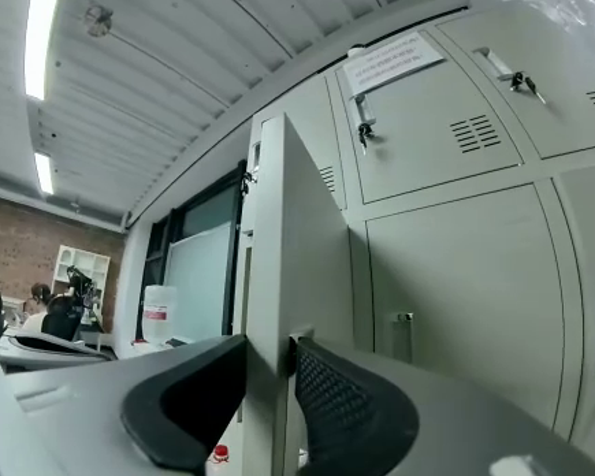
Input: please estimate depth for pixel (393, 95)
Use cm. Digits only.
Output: 35.8
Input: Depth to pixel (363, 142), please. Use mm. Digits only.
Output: 353
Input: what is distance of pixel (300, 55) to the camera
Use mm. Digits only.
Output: 1251
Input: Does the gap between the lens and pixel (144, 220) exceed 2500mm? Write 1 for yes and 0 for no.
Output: 1
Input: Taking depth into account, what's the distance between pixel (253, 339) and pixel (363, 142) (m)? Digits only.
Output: 0.367
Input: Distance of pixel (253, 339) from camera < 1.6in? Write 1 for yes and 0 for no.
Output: 0
